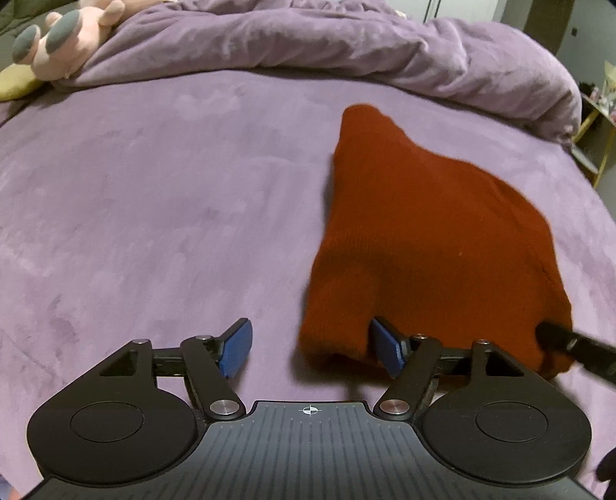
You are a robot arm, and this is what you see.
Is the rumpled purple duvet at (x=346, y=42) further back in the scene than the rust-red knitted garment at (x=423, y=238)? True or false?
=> True
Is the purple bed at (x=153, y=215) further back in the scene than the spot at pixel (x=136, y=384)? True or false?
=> True
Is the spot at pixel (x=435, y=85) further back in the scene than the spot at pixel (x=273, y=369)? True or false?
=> True
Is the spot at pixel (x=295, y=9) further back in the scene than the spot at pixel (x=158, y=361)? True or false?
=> True
